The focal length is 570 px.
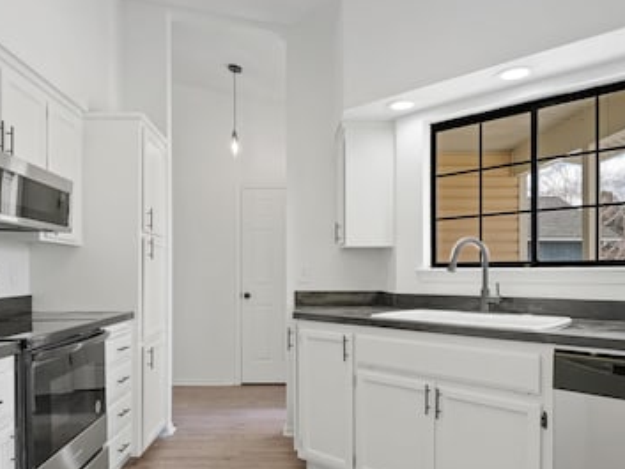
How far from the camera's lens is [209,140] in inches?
244

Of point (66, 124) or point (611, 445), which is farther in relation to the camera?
point (66, 124)

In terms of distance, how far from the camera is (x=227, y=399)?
17.2ft

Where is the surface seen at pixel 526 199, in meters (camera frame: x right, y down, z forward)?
(1.18, -0.19, 3.22)

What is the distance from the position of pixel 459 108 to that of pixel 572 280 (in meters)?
1.17

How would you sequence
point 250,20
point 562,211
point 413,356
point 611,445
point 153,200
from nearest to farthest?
point 611,445, point 413,356, point 562,211, point 153,200, point 250,20

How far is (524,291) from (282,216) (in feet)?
11.6

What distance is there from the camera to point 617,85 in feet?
9.45

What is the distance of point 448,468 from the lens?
2438 millimetres

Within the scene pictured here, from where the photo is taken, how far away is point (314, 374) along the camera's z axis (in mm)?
3109

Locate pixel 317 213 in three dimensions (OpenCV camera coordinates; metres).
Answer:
(0.03, -0.14, 4.03)

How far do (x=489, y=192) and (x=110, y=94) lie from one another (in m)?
2.60

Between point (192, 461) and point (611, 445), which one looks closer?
point (611, 445)

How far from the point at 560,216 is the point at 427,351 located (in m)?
1.13

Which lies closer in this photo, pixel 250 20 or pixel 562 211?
pixel 562 211

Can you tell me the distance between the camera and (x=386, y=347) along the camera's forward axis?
273 cm

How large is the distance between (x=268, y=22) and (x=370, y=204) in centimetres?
175

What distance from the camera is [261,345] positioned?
6.05 meters

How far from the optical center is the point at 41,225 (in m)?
2.54

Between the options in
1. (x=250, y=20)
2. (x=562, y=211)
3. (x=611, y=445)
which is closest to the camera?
(x=611, y=445)

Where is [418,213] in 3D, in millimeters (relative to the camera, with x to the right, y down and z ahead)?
(646, -121, 3533)

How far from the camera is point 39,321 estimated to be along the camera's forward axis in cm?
266

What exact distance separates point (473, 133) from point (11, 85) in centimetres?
248
